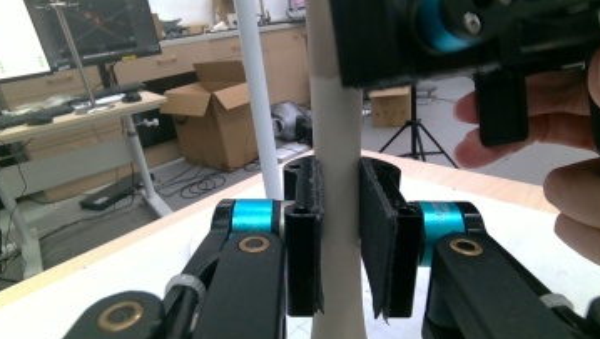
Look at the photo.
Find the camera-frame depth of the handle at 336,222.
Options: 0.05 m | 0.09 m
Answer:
0.09 m
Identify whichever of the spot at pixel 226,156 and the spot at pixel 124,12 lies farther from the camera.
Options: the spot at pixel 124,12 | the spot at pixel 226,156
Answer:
the spot at pixel 226,156
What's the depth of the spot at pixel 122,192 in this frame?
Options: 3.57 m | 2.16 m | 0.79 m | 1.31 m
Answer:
2.16 m
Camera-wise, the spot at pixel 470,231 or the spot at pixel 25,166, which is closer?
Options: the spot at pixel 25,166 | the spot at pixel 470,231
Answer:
the spot at pixel 470,231
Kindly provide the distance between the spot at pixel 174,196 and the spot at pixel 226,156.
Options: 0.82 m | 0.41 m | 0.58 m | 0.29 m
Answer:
0.41 m
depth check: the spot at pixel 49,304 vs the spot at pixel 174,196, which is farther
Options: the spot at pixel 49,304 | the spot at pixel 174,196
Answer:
the spot at pixel 174,196
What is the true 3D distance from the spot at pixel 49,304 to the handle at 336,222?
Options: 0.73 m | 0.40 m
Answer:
0.40 m
